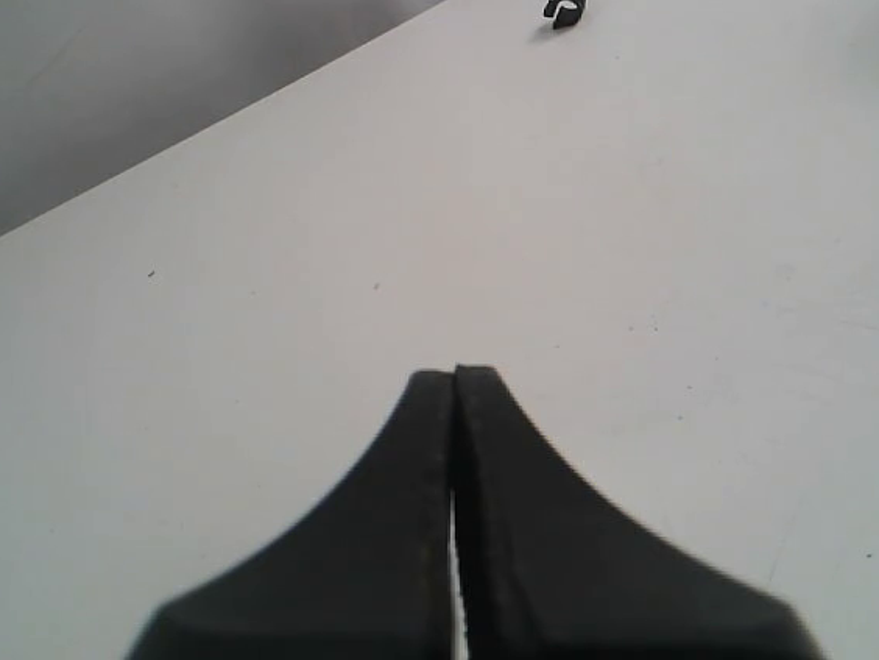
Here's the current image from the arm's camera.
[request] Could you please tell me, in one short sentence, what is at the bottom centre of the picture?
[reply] It is a pair of dark gripper fingers.
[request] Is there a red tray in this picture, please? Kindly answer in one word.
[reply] No
[request] Identify whether the end effector should move up or down in the wrist image to point at the point at (568, 8).
[reply] Up.
[request] hmm, the point at (568, 8)... left of my hand or right?
[reply] Right.
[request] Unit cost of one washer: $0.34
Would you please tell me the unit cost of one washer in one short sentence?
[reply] The unit cost of one washer is $0.34.
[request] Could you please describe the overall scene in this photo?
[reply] The photo looks over a mostly bare, pale surface marked with small dark specks, with a grey area beyond its edge at the upper left. Two dark gripper fingers reach in from the bottom, and a small black object is partly visible at the top edge.
[request] How far forward until the jaws are level with the point at (568, 8)?
[reply] 437 millimetres.
